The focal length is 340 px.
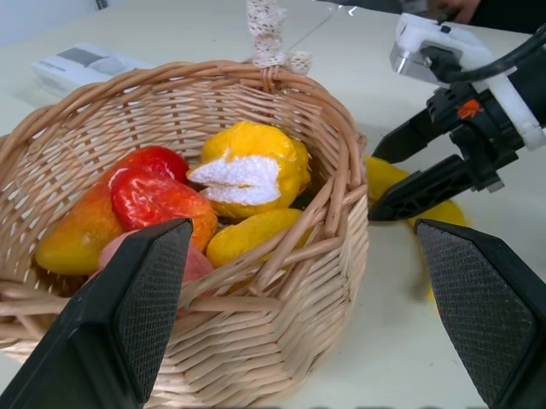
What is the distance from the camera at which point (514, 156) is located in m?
0.187

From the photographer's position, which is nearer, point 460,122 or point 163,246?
point 163,246

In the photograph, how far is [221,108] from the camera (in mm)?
252

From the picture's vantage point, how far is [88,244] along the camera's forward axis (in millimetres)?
205

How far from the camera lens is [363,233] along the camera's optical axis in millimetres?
171

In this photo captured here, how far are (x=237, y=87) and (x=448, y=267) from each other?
0.635ft

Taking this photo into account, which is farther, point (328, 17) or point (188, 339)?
point (328, 17)

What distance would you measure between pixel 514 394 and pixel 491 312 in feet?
0.049

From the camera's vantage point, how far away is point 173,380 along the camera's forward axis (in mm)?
133

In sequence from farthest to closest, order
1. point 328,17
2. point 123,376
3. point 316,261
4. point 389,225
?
point 328,17 → point 389,225 → point 316,261 → point 123,376

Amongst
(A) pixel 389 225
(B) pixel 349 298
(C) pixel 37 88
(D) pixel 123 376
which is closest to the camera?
(D) pixel 123 376

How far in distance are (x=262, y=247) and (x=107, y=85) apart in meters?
0.184

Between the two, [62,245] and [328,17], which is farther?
[328,17]

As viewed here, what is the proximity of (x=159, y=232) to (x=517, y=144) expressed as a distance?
0.636 ft

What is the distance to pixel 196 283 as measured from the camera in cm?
10.6

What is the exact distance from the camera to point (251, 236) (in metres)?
0.188

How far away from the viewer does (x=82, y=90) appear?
220 millimetres

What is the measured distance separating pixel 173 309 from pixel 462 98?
0.627 ft

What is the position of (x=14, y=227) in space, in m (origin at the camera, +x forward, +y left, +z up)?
(0.193, 0.151, -0.013)

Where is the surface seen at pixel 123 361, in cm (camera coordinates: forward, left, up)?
(6.2, 2.8, -2.9)

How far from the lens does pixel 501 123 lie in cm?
18.0

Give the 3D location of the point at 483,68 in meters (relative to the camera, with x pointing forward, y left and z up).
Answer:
(0.167, -0.105, 0.069)

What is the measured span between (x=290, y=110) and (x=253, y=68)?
0.036 metres
